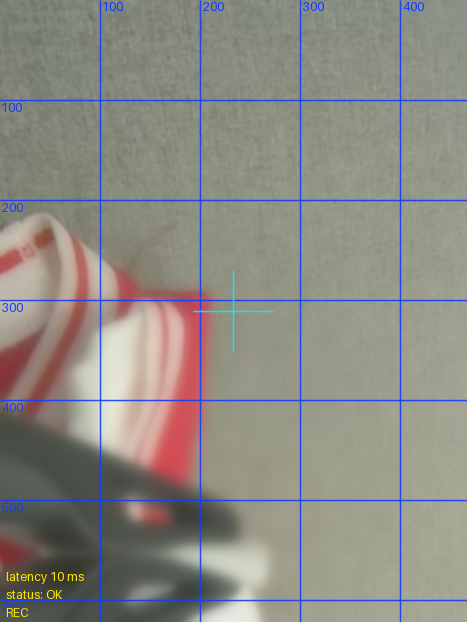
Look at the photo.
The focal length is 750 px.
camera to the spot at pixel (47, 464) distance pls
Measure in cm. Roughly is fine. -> Roughly 7 centimeters.
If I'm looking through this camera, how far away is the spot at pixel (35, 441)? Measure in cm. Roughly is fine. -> Roughly 7 centimeters.
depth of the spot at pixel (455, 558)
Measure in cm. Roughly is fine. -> Roughly 38 centimeters.
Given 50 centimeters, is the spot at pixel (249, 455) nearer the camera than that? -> Yes.
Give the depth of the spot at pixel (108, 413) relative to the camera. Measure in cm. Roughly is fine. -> Roughly 16 centimeters.
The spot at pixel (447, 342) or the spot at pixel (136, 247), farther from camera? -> The spot at pixel (447, 342).
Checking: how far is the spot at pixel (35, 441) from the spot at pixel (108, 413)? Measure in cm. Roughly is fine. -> Roughly 9 centimeters.
